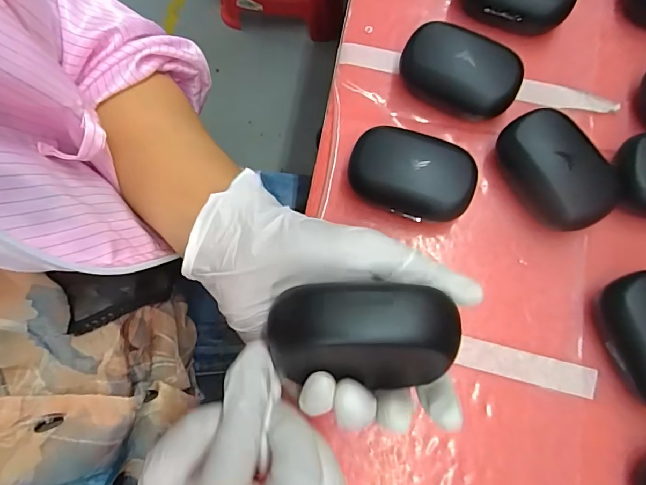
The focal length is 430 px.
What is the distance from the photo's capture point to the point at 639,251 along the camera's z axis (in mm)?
295

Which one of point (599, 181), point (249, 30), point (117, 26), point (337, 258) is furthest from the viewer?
point (249, 30)

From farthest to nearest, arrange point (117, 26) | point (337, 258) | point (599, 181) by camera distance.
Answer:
point (599, 181)
point (117, 26)
point (337, 258)

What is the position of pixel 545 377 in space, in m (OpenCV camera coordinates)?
(0.147, 0.089, 0.281)

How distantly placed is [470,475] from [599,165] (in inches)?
8.70

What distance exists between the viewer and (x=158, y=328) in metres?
0.257

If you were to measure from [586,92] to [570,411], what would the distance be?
0.767ft

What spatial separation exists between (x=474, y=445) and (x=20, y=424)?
24.9 centimetres

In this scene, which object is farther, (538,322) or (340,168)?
(340,168)

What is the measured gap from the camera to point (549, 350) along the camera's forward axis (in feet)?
0.933

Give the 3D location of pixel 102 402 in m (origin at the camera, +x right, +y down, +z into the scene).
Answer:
(-0.102, 0.074, 0.197)

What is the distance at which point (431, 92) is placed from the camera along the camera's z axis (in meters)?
0.314

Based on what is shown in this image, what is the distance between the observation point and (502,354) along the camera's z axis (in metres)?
0.285

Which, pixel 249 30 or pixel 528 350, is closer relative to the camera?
pixel 528 350

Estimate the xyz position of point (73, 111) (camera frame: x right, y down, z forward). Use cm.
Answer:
(-11.5, -6.0, 19.6)

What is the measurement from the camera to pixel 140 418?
0.248 m

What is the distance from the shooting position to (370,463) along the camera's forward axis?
0.897 feet

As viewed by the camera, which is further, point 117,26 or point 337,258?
point 117,26

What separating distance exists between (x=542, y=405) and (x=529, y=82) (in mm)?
235

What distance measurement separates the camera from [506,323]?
0.950 ft

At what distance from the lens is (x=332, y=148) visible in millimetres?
331

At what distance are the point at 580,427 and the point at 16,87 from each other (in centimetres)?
35.6

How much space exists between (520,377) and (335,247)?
173 mm
